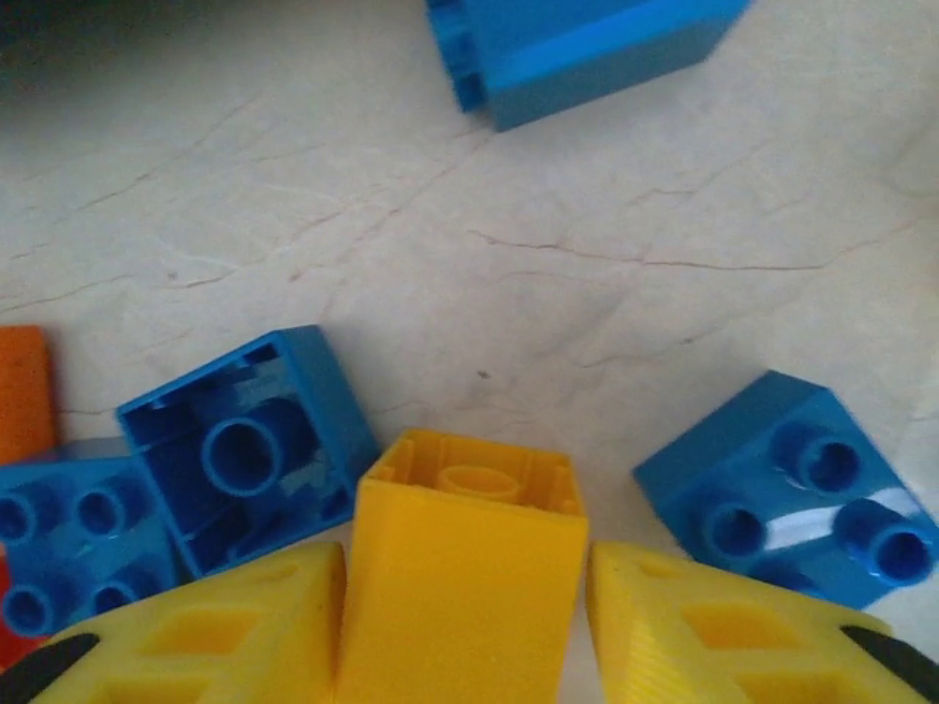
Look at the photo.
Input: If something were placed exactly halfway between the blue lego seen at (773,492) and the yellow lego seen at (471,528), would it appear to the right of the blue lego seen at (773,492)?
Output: no
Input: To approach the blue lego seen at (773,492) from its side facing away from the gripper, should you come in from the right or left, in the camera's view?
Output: right
